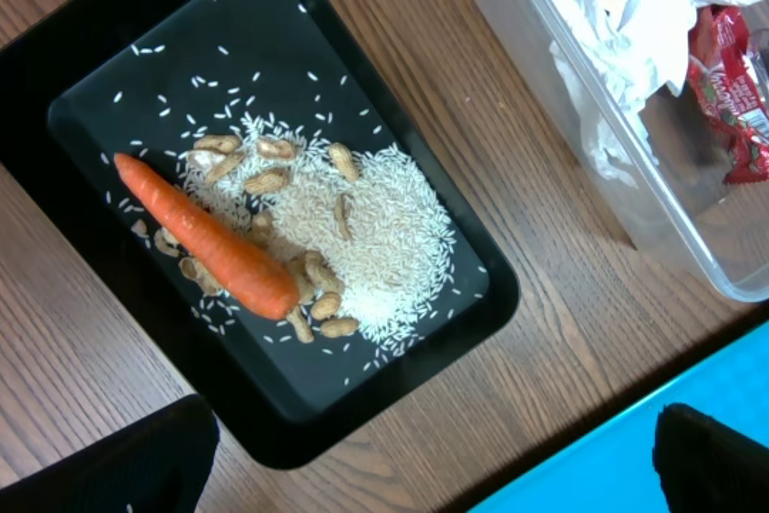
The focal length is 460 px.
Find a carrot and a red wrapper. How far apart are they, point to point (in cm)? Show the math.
Carrot: pixel (257, 280), depth ~ 26.2 cm
Red wrapper: pixel (722, 79), depth ~ 25.3 cm
Difference in the image plane ~ 28.3 cm
Depth difference = 26.2 - 25.3 = 0.9 cm
Straight-line distance = sqrt(difference in the image plane**2 + depth difference**2) = sqrt(28.3**2 + 0.9**2) = 28.3 cm
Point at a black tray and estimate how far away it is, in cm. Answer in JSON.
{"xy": [288, 422], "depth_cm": 30.7}
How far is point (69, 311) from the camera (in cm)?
29.1
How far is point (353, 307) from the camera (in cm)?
29.6
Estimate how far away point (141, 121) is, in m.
0.28
